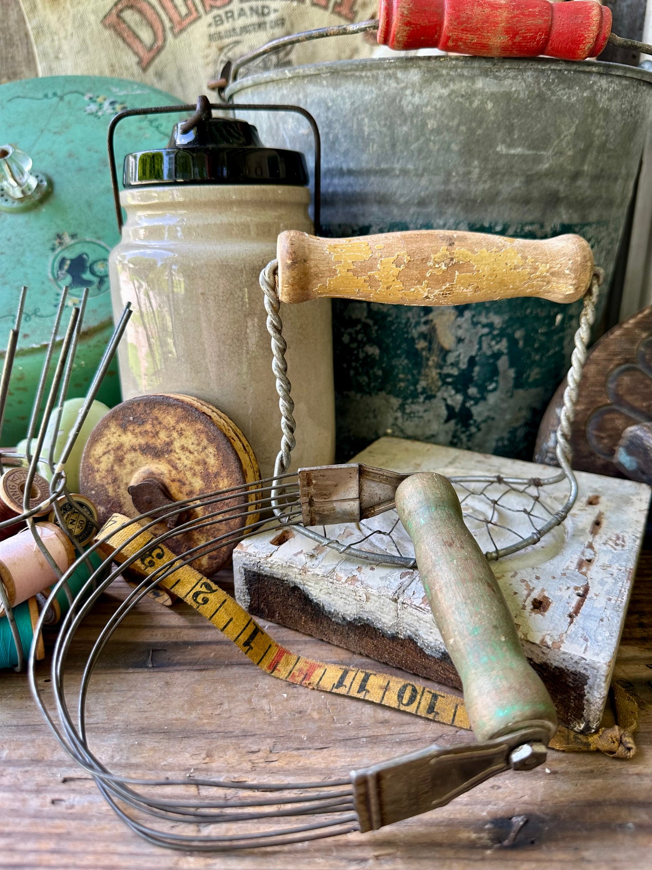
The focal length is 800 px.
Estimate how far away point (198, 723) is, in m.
0.292
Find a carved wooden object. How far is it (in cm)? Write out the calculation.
Pixel: (433, 266)
Endpoints: (279, 266), (592, 269)
Apparent size = sqrt((592 - 279)^2 + (269 - 266)^2) = 313 px
Actual size ≈ 11.9 cm
Distance from the camera = focal length * actual size / apparent size = 800 * 11.9 / 313 = 30.4 cm
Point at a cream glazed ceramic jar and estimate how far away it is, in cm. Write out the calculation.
Pixel: (222, 293)
Endpoints: (175, 129), (271, 473)
Apparent size = sqrt((271 - 175)^2 + (473 - 129)^2) = 357 px
Actual size ≈ 16.5 cm
Distance from the camera = focal length * actual size / apparent size = 800 * 16.5 / 357 = 37.0 cm
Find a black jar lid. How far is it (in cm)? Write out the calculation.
Pixel: (215, 158)
Endpoints: (125, 158), (302, 156)
Apparent size = sqrt((302 - 125)^2 + (158 - 156)^2) = 177 px
Actual size ≈ 7.8 cm
Distance from the camera = focal length * actual size / apparent size = 800 * 7.8 / 177 = 35.3 cm
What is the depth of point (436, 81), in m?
0.376
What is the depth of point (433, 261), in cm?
30.1
